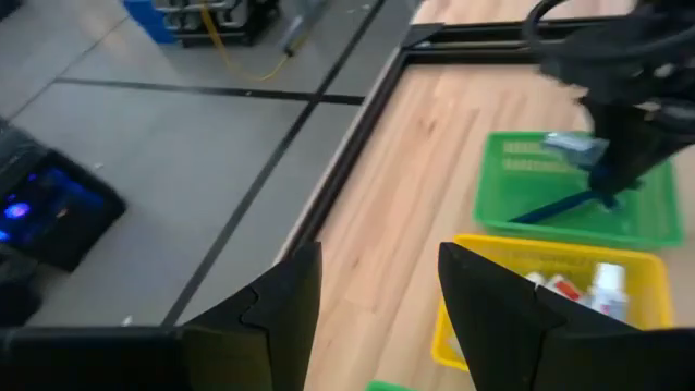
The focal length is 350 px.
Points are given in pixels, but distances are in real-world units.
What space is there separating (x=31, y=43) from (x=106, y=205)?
4.054 metres

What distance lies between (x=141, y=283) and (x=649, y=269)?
1891 millimetres

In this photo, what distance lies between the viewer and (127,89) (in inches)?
118.88

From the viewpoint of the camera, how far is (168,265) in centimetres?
168.0

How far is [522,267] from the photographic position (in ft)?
1.050

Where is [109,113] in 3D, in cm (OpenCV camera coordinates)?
(-193.9, -66.5, 287.0)

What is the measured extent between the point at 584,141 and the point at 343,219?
0.870 ft

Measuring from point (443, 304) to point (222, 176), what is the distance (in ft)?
5.993

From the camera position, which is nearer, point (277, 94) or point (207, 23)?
point (277, 94)

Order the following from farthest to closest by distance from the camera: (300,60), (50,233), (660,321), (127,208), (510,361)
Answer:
(300,60) > (127,208) > (50,233) > (660,321) > (510,361)

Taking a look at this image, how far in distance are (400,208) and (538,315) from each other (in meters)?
0.365

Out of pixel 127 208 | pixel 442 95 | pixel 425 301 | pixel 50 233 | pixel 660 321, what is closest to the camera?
pixel 660 321

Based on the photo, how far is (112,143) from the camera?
2.564 metres

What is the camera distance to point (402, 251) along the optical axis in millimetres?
393

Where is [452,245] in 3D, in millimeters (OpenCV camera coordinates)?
(30, 14, 101)

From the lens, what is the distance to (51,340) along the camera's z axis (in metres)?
0.035

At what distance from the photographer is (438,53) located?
54.3cm

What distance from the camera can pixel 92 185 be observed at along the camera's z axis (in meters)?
1.894

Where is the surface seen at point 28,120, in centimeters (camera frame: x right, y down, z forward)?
(-299.0, -70.5, 331.0)

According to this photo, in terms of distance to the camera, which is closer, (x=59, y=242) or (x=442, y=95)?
(x=442, y=95)

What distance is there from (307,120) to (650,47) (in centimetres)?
185.7

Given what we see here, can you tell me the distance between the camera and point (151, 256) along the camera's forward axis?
175.2 cm
